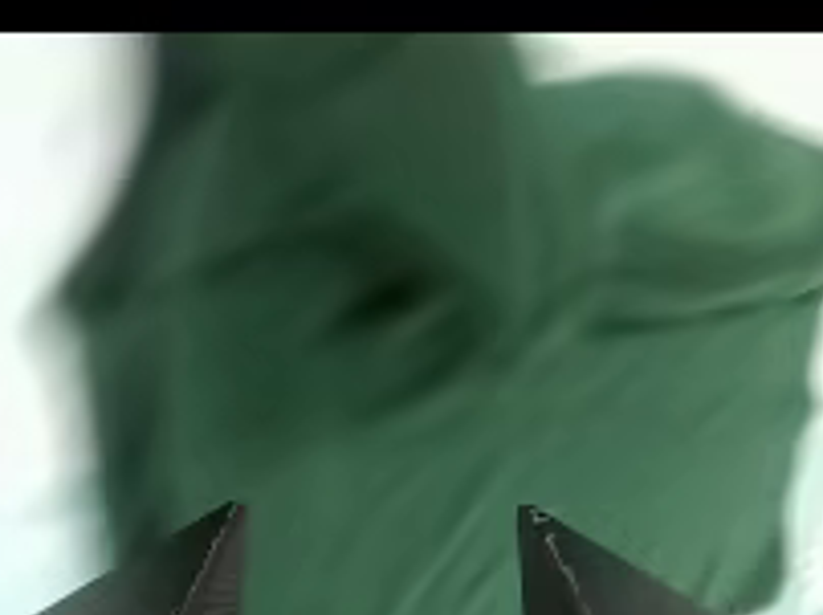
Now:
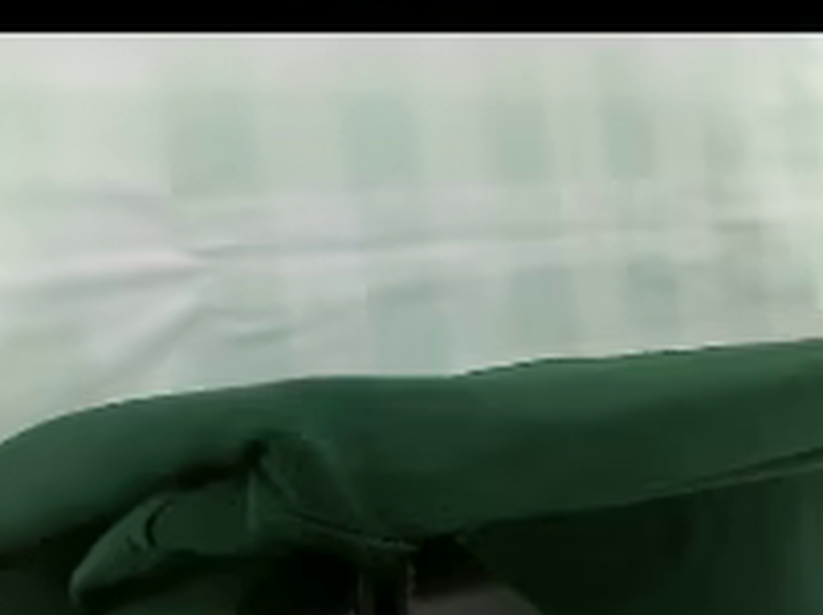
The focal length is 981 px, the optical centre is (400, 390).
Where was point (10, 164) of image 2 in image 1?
out of view
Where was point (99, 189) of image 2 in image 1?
out of view
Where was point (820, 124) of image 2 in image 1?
out of view
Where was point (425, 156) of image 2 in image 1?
out of view
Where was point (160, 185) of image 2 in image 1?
out of view
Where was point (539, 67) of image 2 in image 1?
out of view
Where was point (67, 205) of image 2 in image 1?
out of view
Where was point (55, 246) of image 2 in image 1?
out of view
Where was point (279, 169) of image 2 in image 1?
out of view
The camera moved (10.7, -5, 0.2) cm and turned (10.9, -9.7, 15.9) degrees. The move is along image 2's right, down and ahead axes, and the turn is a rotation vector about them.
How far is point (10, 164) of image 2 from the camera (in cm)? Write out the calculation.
Match in image 1: out of view, so can't triangulate
Estimated depth ≈ 31.5 cm
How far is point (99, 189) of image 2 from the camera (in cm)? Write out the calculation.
Match in image 1: out of view, so can't triangulate
Estimated depth ≈ 33.1 cm
